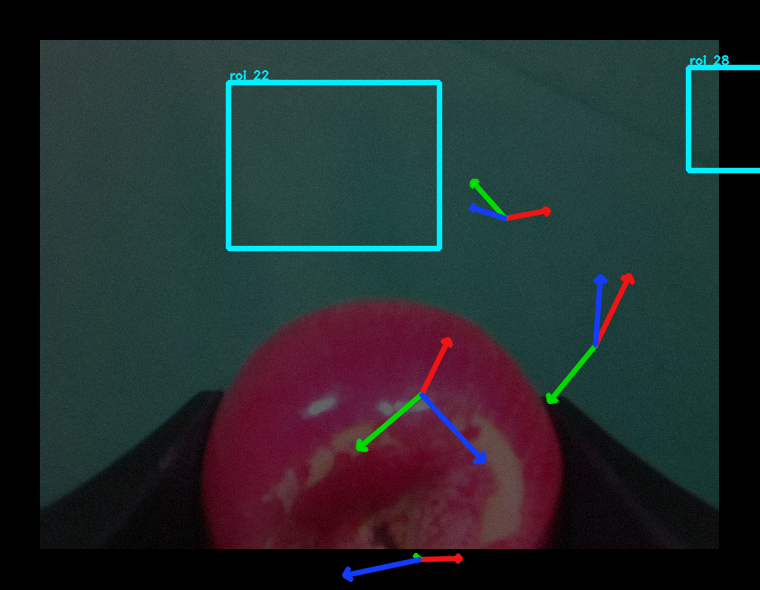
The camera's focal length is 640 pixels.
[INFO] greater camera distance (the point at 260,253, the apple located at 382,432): point at 260,253
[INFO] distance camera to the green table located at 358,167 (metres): 0.19
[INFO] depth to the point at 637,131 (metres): 0.20
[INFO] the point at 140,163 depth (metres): 0.18
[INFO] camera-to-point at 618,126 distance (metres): 0.20
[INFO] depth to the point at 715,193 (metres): 0.21
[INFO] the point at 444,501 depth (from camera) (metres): 0.09
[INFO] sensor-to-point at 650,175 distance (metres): 0.20
